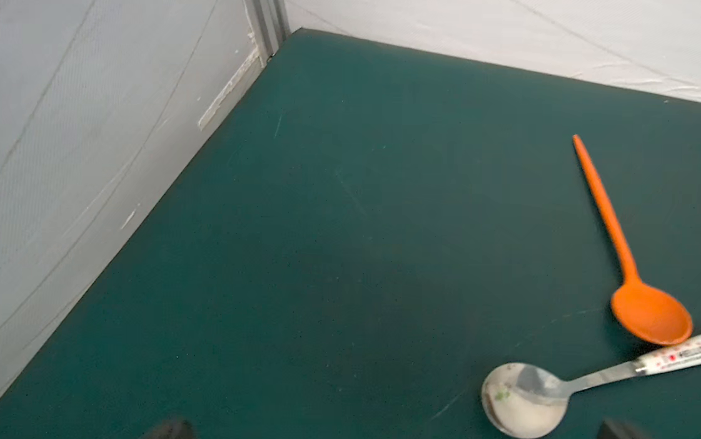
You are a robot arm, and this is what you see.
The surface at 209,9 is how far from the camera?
16.5 in

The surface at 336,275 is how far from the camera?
11.4 in

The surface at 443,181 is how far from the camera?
12.9 in

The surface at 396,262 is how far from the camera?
11.4 in

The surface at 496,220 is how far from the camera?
11.8 in

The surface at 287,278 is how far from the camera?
11.5 in

